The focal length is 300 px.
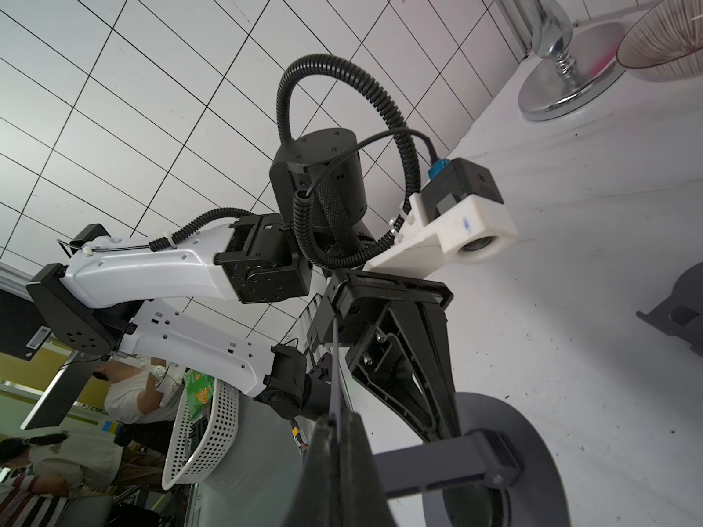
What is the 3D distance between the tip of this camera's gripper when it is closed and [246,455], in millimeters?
705

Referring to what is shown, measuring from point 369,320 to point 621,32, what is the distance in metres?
0.556

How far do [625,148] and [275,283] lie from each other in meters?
0.435

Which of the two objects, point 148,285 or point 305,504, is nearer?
point 305,504

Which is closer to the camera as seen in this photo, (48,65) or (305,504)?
(305,504)

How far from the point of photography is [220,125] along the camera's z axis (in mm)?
556

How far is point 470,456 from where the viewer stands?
0.417 feet

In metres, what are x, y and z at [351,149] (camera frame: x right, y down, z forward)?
(-0.001, -0.075, 0.209)

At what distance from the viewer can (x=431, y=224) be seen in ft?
0.575

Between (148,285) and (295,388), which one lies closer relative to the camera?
(148,285)

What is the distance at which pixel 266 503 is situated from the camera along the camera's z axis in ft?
1.739

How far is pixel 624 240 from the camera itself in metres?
0.323

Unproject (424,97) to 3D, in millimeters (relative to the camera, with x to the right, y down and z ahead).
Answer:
(158, -339, 655)

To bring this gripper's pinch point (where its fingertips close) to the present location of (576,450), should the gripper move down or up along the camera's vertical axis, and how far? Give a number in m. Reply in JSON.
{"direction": "down", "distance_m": 0.101}

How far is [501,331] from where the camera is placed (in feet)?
1.217

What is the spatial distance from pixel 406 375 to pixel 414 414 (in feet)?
0.095

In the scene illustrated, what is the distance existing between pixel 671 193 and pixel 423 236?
1.020 feet

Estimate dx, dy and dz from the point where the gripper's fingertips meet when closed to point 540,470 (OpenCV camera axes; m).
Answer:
(0.078, 0.025, 0.025)

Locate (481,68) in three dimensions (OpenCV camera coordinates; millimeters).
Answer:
(287, -403, 668)

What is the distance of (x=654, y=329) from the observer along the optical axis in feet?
0.886

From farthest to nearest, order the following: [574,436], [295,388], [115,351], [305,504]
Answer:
1. [295,388]
2. [115,351]
3. [574,436]
4. [305,504]

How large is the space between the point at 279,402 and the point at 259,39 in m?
0.582

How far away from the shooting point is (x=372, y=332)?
0.197m

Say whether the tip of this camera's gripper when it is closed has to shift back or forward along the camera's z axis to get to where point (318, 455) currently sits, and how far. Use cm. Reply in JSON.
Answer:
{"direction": "back", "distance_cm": 2.1}

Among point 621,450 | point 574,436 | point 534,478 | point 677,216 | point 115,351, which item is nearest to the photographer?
point 534,478

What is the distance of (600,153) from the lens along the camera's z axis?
0.390m

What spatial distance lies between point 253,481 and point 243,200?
1.779 ft
